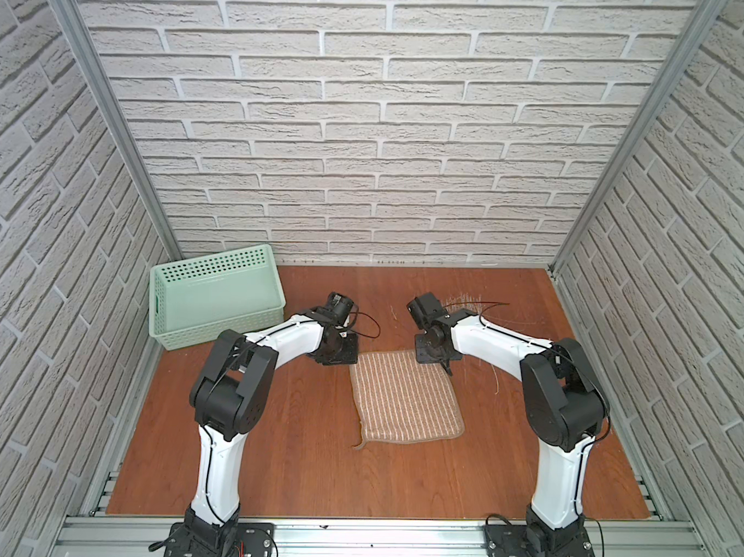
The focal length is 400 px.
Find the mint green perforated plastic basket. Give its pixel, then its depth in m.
(187, 301), 1.158 m
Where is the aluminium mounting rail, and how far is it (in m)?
(370, 553), 0.757 m
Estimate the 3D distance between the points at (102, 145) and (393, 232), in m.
0.75
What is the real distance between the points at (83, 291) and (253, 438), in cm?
47.3
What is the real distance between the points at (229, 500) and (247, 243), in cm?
76.2
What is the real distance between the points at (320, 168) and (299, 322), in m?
0.49
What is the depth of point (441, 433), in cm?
89.6
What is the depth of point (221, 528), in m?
0.64
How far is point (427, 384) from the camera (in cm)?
97.3
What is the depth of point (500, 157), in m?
1.00
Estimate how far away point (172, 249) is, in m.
1.19
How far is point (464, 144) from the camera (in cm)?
96.9
